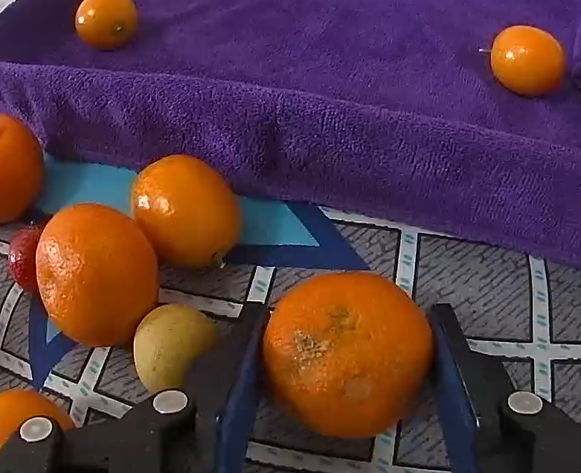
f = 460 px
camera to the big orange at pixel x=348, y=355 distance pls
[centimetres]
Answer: About 9 centimetres.
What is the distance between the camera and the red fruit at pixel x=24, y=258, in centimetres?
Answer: 13 centimetres, roughly.
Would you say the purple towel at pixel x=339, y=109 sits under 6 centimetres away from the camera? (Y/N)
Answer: N
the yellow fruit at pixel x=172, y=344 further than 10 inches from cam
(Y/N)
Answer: N
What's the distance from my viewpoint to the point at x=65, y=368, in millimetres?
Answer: Roughly 124 millimetres.
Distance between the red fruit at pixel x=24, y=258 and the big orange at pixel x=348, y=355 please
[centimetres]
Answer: The distance is about 10 centimetres.
